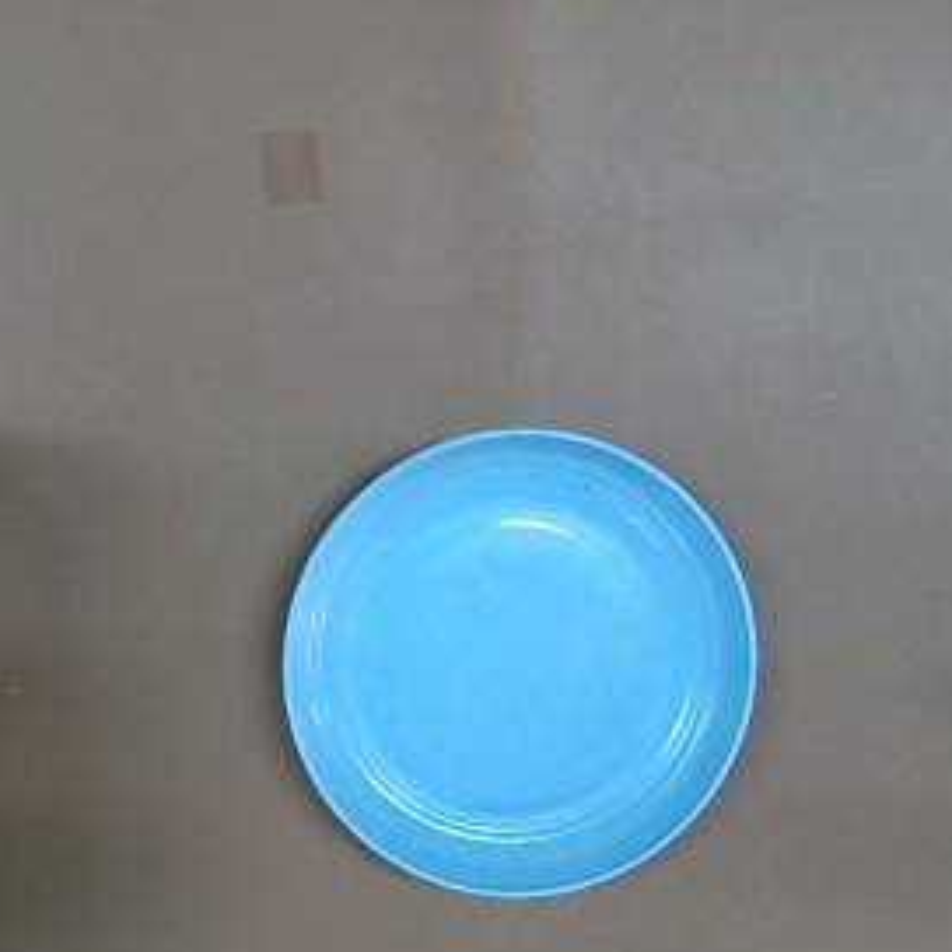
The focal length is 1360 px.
width across the plate @ (523, 645) (cm) = 19.8
the plate @ (523, 645) distance from lens (cm) = 58.0
